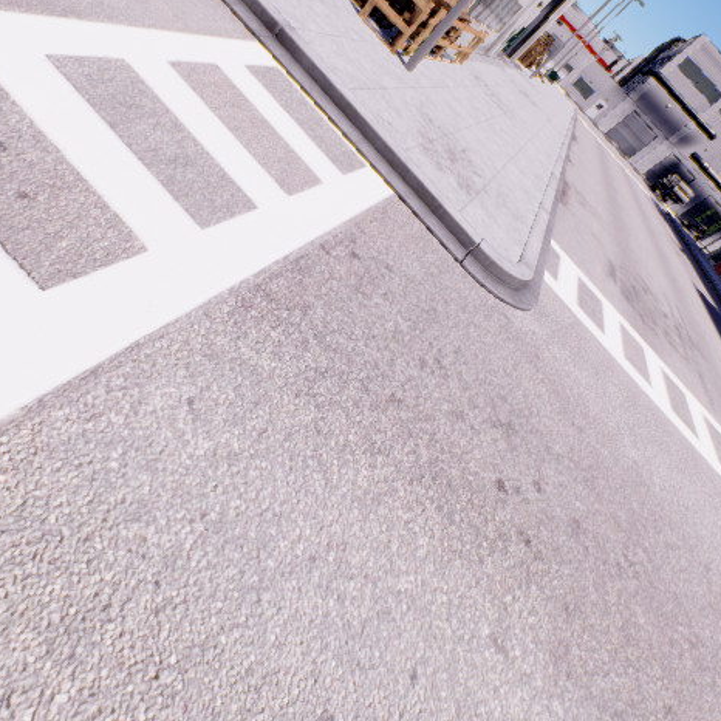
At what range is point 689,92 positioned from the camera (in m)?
65.6

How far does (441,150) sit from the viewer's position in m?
8.64

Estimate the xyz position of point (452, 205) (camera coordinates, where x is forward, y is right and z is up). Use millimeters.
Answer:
(7309, 1357, 2353)

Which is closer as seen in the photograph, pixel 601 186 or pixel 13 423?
pixel 13 423

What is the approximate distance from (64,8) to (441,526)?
5486 mm

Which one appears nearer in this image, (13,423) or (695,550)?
(13,423)

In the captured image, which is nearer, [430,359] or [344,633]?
[344,633]

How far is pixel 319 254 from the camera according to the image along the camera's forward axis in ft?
15.5

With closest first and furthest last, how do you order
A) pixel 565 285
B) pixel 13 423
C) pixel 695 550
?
1. pixel 13 423
2. pixel 695 550
3. pixel 565 285

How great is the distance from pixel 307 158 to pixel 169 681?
16.7 feet

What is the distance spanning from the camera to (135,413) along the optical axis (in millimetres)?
2685

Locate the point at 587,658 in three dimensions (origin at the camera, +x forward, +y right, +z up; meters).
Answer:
(4.32, 1.78, -2.33)

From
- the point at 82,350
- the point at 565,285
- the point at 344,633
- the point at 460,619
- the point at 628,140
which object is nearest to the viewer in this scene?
the point at 82,350

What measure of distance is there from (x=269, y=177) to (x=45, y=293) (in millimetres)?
2802

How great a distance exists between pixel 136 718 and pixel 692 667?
5.50m

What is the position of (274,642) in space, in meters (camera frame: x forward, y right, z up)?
(2.63, -0.44, -1.41)

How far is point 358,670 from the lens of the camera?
2.87 meters

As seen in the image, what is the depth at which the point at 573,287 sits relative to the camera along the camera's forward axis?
10.6m

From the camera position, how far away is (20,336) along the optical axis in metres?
2.46

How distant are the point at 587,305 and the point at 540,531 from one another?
6979 mm

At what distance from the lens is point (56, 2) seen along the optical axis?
13.1ft

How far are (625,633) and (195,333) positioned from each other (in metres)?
4.65

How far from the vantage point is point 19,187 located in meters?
2.85
